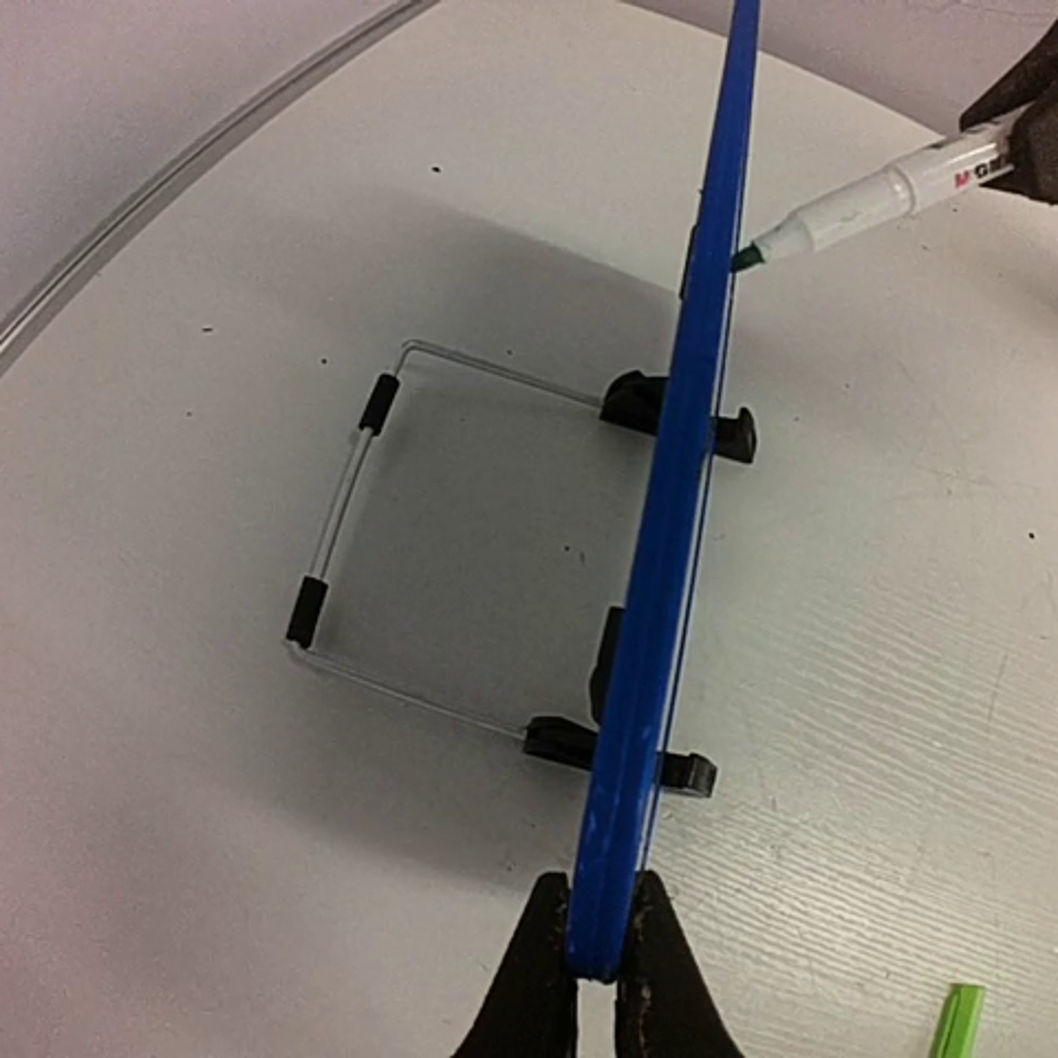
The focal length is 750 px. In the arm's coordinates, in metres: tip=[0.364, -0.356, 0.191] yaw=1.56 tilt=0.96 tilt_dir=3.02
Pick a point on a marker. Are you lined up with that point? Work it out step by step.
Marker: pixel (924, 177)
Going straight down, the gripper lands at: (607, 895)
Offset right in the image: about 0.050 m
Offset up in the image: about 0.106 m
Image right, in the arm's axes = (cos(yaw), sin(yaw)) = (cos(1.56), sin(1.56)) = (0.011, 1.000)
Image up, in the arm's axes = (-sin(yaw), cos(yaw)) = (-1.000, 0.011)
Move = offset right * image right + offset up * image up = 0.050 * (0.011, 1.000) + 0.106 * (-1.000, 0.011) = (-0.105, 0.051) m
Target = tip + move = (0.364, -0.356) + (-0.105, 0.051) = (0.259, -0.305) m
Distance to move = sqrt((-0.105)^2 + 0.051^2) = 0.117 m
Lined up (within 0.02 m)? 0.117 >= 0.02, so no
